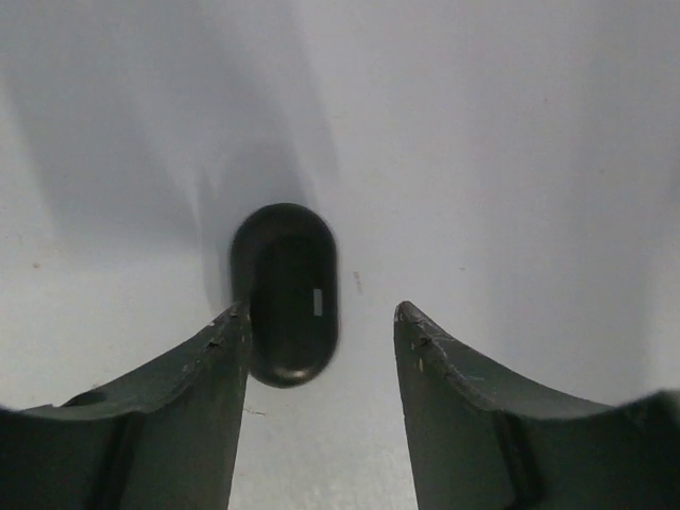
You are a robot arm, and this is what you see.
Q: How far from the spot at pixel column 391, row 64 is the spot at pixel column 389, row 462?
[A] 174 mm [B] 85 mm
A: A
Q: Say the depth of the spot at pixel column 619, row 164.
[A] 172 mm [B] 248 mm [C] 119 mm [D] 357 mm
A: B
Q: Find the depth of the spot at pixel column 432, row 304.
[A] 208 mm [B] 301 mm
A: A
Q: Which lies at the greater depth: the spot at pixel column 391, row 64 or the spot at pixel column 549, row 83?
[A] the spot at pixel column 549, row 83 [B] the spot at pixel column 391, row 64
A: A
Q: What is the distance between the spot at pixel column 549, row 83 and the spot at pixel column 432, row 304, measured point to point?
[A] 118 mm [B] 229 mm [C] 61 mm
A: A
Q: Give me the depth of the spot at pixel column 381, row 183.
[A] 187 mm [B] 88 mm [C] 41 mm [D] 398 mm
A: A
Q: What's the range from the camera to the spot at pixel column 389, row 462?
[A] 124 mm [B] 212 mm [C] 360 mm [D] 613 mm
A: B
